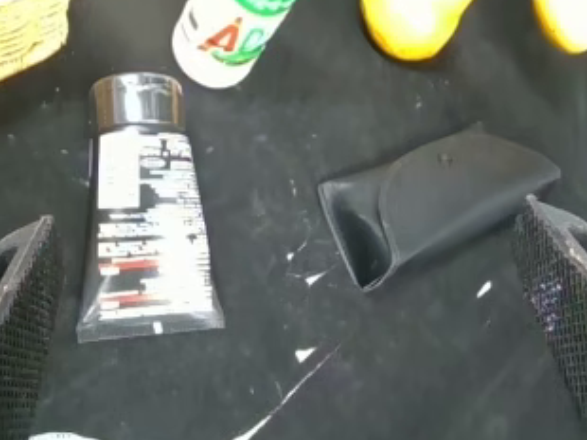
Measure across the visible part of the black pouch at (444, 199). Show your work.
True span ~ 6.4 cm
Edges: (419, 149), (465, 241)
Apparent span = sqrt((465 - 419)**2 + (241 - 149)**2) = 103 px
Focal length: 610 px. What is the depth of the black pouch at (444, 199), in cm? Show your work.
Depth = focal length * true span / apparent span = 610 * 6.4 / 103 = 37.9 cm
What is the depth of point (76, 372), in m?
0.29
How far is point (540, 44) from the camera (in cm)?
52.1
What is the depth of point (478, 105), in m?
0.46
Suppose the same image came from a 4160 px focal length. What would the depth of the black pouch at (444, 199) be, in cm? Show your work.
Depth = focal length * true span / apparent span = 4160 * 6.4 / 103 = 258.5 cm
